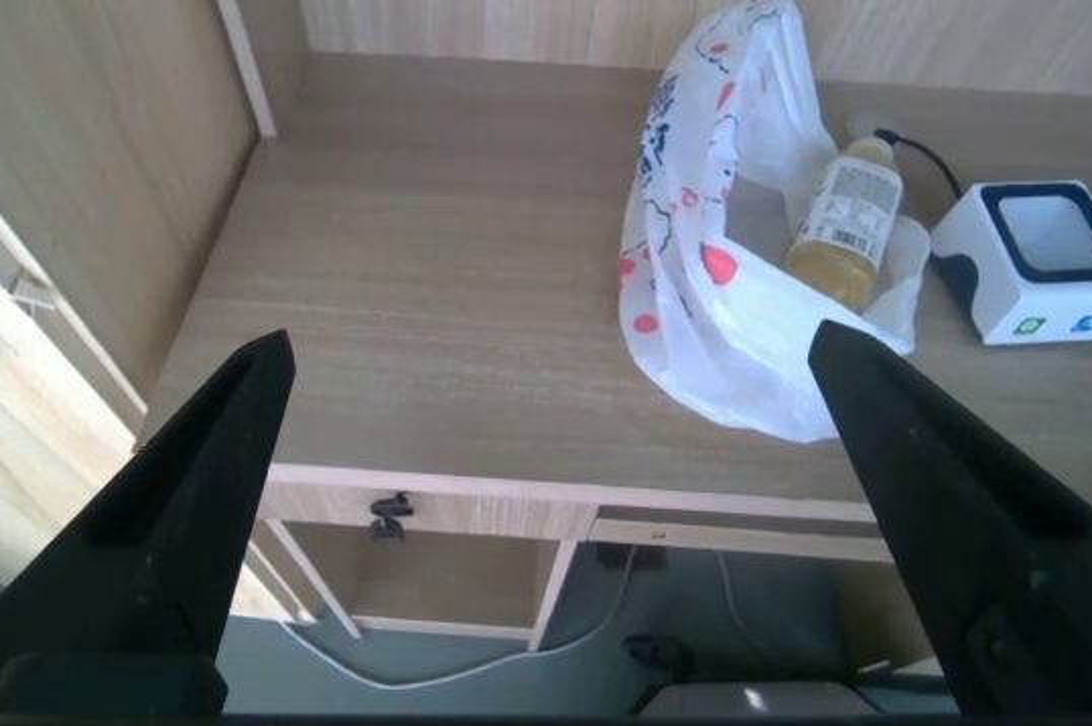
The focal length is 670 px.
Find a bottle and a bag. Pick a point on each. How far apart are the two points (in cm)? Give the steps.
Bottle: at (837, 254), depth ~ 48.3 cm
Bag: at (719, 315), depth ~ 42.9 cm
Difference across the image ~ 11.6 cm
Depth difference = 48.3 - 42.9 = 5.4 cm
Total distance = sqrt(difference across the image**2 + depth difference**2) = sqrt(11.6**2 + 5.4**2) = 12.8 cm
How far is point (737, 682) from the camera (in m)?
1.048
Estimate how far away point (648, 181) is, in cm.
50.4
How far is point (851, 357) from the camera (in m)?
0.117
